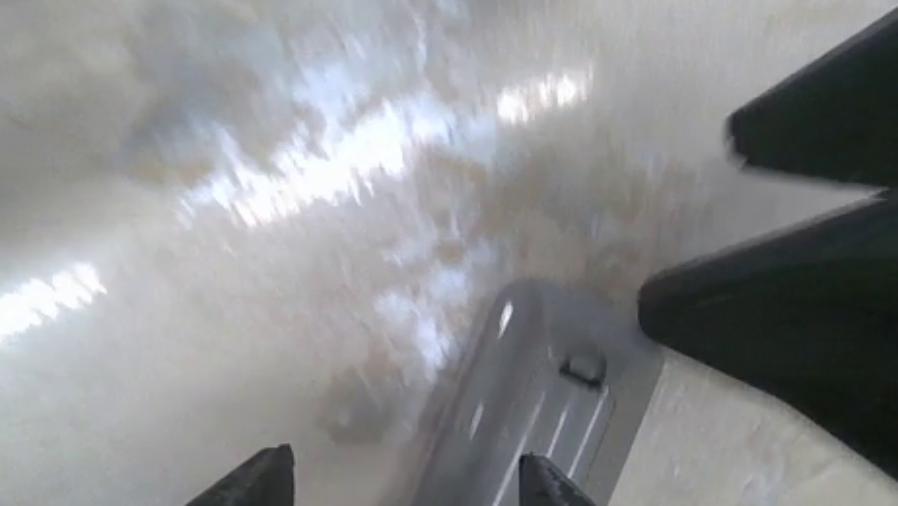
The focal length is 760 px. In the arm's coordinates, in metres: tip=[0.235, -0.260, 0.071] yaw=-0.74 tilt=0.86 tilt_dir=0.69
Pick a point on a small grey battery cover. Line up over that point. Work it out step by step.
Small grey battery cover: at (560, 376)
Spot straight below the gripper: (377, 436)
Gap right in the picture: about 0.044 m
Gap up in the picture: about 0.017 m
Picture right, in the arm's axes = (cos(yaw), sin(yaw)) = (cos(-0.74), sin(-0.74)) = (0.738, -0.674)
Picture up, in the arm's axes = (-sin(yaw), cos(yaw)) = (0.674, 0.738)
Move = gap right * picture right + gap up * picture up = 0.044 * (0.738, -0.674) + 0.017 * (0.674, 0.738) = (0.044, -0.017) m
Goal = tip + move = (0.235, -0.260) + (0.044, -0.017) = (0.279, -0.277) m
Length of the move = sqrt(0.044^2 + (-0.017)^2) = 0.047 m
Already lined up (within 0.02 m)? 0.047 >= 0.02, so no
